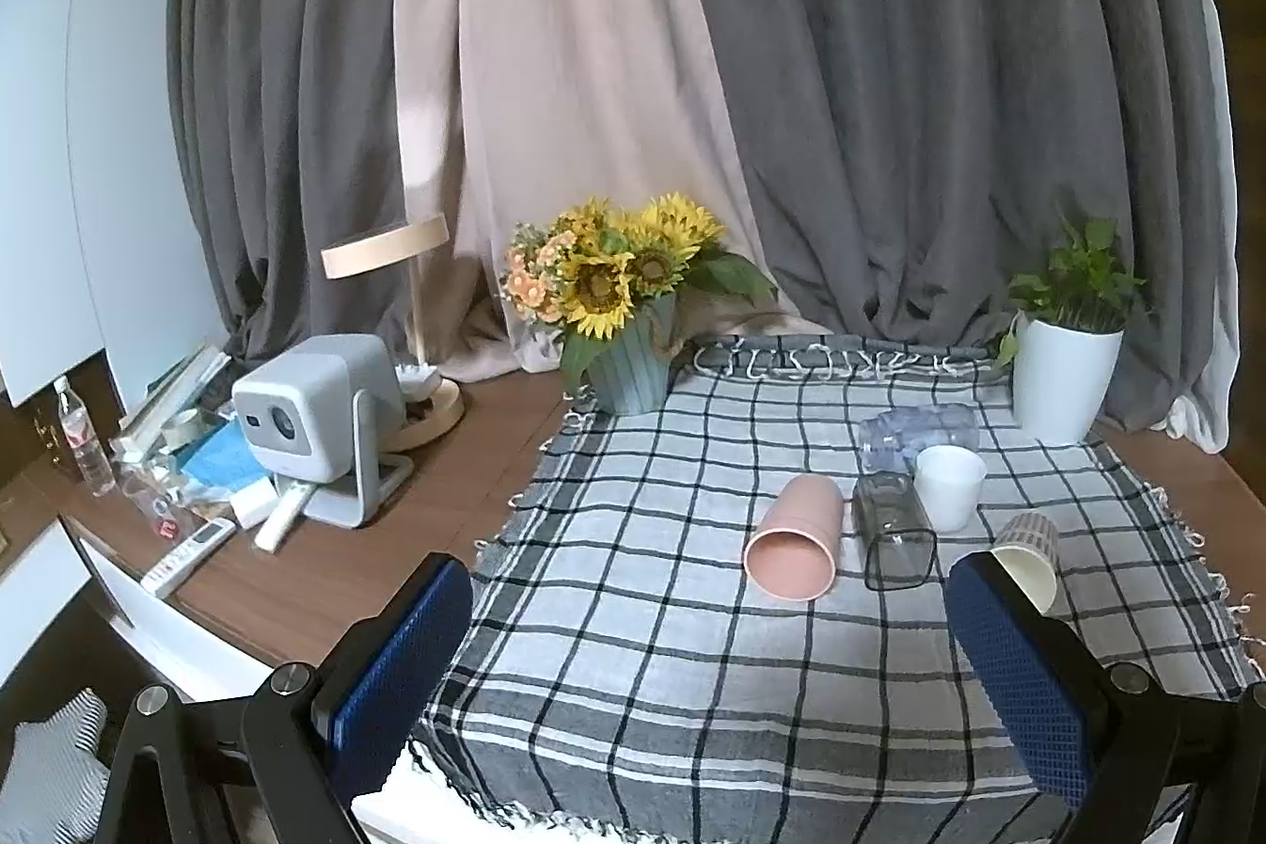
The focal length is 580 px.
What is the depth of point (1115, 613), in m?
0.380
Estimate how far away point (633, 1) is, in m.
0.616
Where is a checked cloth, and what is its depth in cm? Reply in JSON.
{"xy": [678, 646], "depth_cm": 41.6}
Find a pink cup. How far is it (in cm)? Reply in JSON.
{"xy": [794, 539], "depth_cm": 45.7}
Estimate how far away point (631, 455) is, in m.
0.662
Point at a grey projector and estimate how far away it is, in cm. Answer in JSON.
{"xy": [317, 418], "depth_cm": 48.2}
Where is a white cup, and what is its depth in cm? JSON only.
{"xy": [948, 486], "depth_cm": 48.4}
